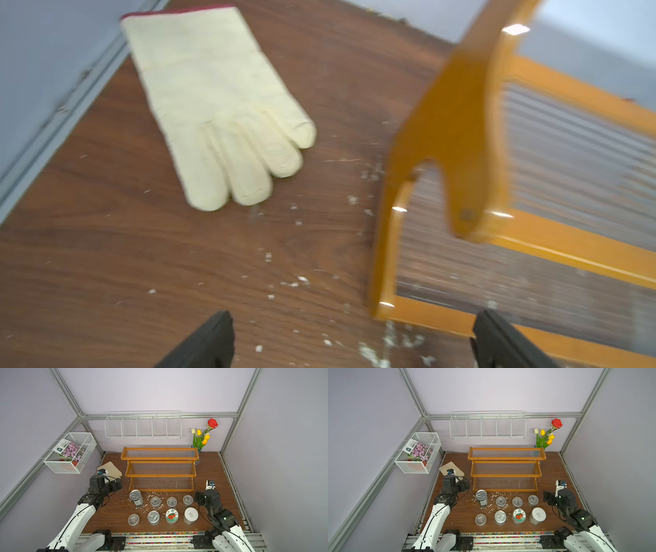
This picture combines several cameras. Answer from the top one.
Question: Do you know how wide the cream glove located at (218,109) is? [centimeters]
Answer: 14 cm

